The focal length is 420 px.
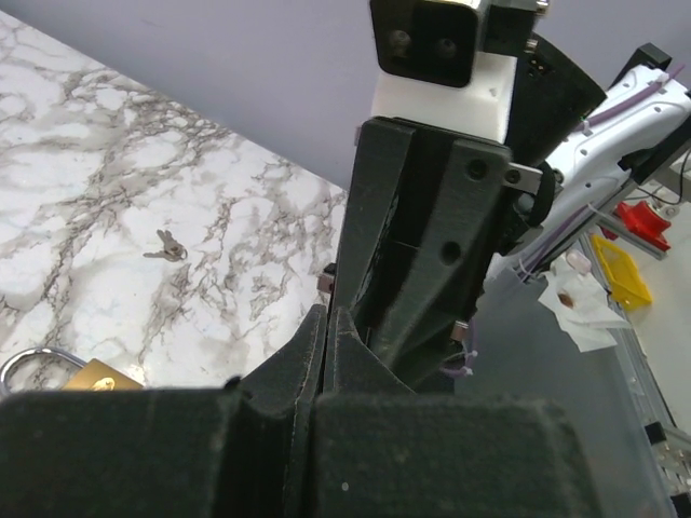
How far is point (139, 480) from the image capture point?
0.098 ft

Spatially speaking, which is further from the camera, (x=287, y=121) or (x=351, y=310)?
(x=287, y=121)

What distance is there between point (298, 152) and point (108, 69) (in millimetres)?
323

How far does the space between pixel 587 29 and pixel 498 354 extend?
1.552 feet

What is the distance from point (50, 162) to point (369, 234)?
500 mm

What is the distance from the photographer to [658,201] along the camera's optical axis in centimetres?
125.8

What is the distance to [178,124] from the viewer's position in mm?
649

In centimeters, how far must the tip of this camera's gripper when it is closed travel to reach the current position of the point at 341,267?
2.5

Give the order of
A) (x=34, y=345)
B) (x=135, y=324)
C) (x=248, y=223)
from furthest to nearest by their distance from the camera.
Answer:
1. (x=248, y=223)
2. (x=135, y=324)
3. (x=34, y=345)

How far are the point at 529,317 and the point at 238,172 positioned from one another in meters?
0.551

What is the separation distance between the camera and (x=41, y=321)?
0.381m

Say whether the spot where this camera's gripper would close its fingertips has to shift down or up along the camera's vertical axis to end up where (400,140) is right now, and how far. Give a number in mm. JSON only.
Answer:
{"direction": "up", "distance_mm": 68}

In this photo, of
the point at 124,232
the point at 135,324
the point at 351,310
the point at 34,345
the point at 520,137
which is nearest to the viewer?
the point at 351,310

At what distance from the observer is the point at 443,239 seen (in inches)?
6.32

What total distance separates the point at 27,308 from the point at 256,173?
1.195ft

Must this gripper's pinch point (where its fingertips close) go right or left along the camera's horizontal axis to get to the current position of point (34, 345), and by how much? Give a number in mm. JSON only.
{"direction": "left", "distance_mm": 269}

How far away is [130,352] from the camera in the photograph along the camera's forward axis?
1.312ft

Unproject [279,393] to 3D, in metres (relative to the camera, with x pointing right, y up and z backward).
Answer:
(-0.013, -0.024, -0.077)

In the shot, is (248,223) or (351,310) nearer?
(351,310)

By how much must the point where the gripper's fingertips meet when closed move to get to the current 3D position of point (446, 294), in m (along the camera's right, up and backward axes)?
(0.048, 0.006, -0.031)

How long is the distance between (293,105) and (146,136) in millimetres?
237

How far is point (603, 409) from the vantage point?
2.221 ft

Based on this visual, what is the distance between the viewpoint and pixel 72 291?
16.17 inches

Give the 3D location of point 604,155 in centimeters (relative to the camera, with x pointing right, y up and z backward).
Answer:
(21.8, 9.2, -35.6)

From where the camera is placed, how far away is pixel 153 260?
0.475m

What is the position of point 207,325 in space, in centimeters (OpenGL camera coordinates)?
(-15.2, -6.6, -45.5)

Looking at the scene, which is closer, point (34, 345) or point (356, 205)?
point (356, 205)
